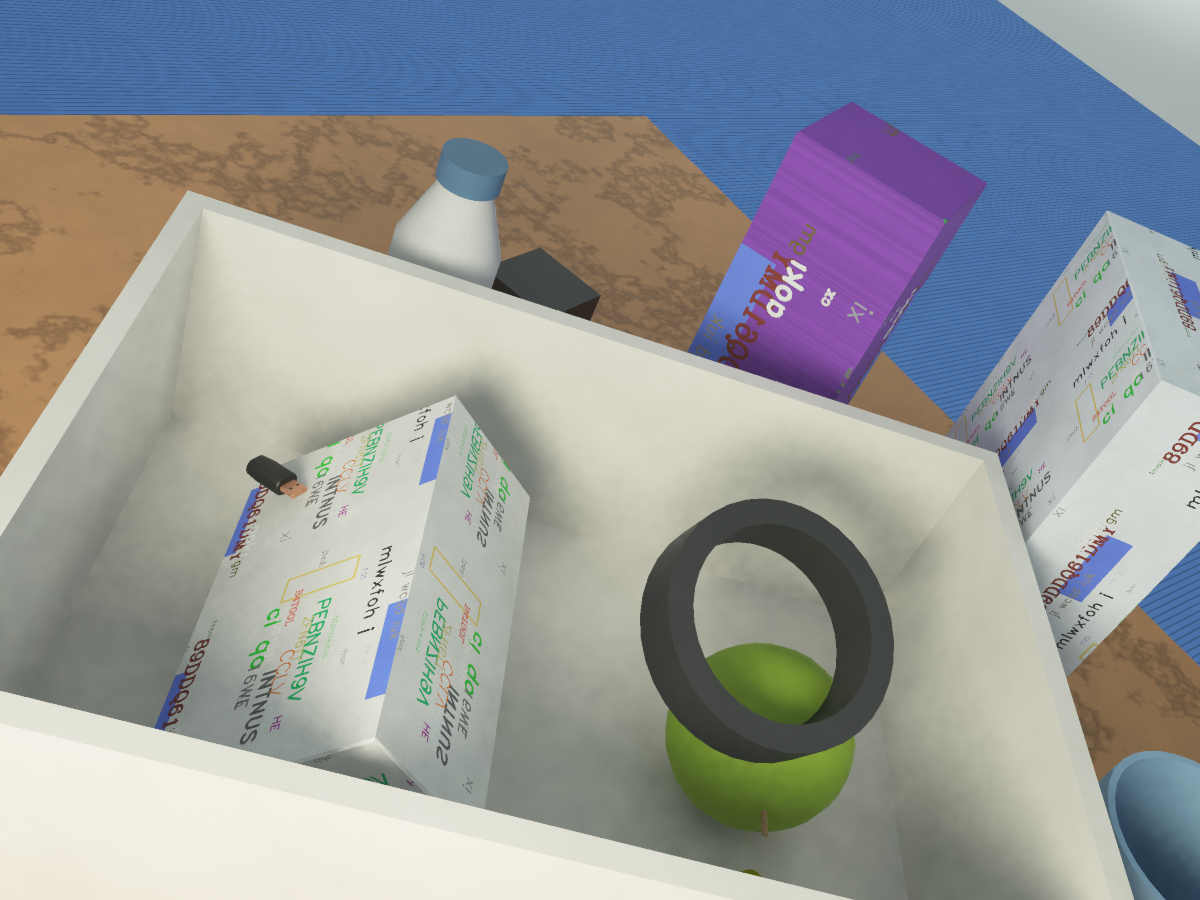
The camera sees the plug @ <275, 476> at a depth of 18.5 inches.
In this image, the depth of the box @ <836, 254> is roughly 22.5 inches.
The surface at <767, 154> is at a depth of 128.5 inches.
From the lens, the surface at <689, 427> is about 21.8 inches away.
